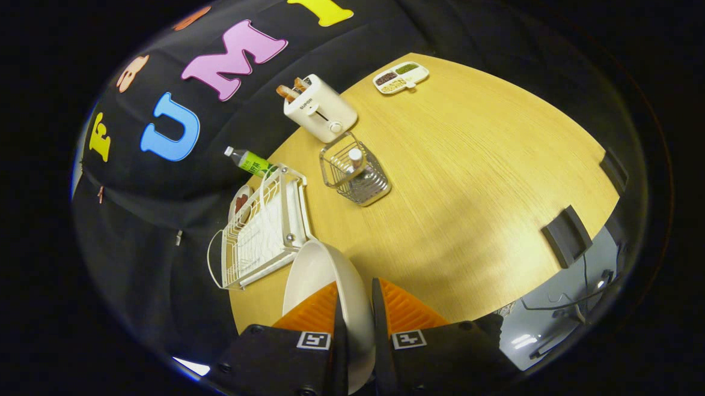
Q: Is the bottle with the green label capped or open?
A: The bottle is capped.
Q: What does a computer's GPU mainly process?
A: Graphics and images
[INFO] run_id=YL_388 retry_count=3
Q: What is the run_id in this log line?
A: YL_388
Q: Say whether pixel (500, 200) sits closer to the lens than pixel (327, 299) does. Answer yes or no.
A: no
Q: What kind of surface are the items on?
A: A light wooden tabletop
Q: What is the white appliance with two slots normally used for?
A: It is normally used for toasting slices of bread.
